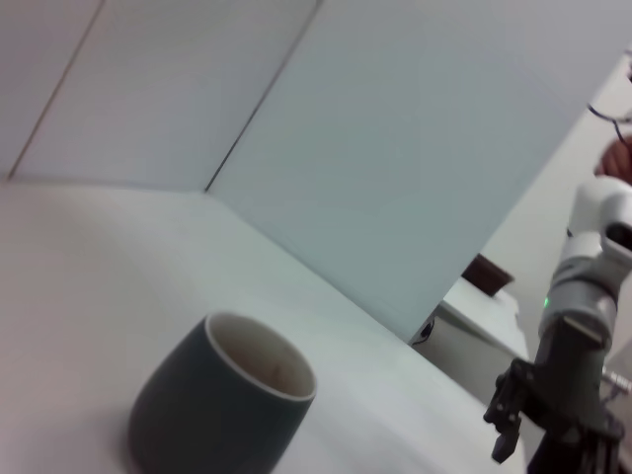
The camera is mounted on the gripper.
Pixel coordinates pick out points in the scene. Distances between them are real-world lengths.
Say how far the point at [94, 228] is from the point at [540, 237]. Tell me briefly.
It comes to 84.2 inches.
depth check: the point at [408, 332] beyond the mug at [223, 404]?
yes
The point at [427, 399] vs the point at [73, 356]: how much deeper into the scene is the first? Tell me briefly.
It's 12.8 inches farther away.
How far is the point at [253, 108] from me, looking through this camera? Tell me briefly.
The depth is 35.2 inches.
